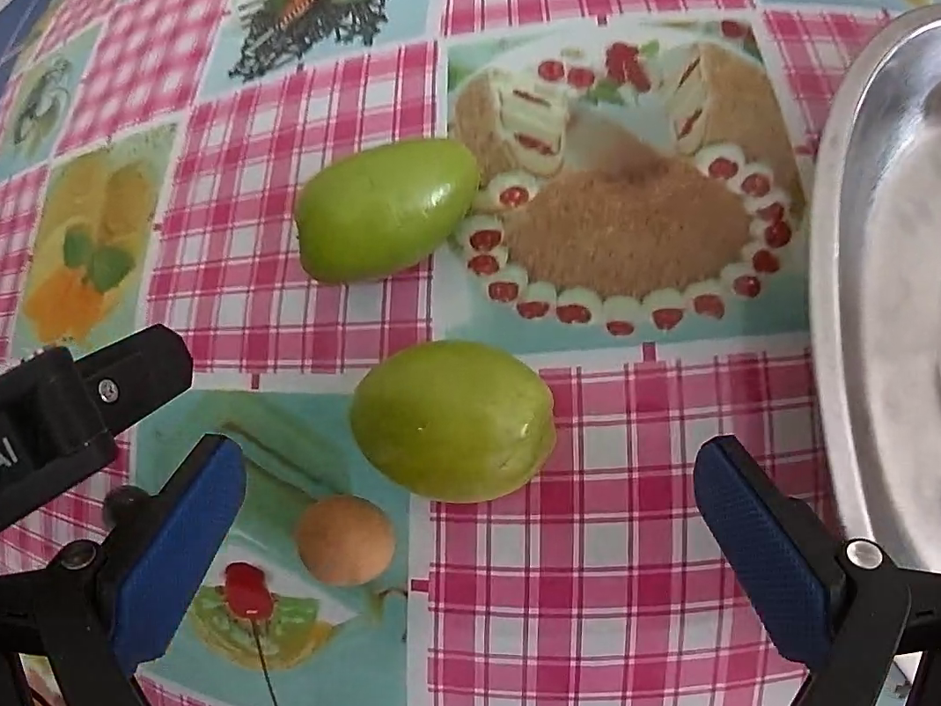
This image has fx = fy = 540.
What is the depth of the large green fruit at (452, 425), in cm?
12.5
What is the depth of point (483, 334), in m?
0.154
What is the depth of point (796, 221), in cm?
13.9
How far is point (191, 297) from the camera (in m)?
0.186
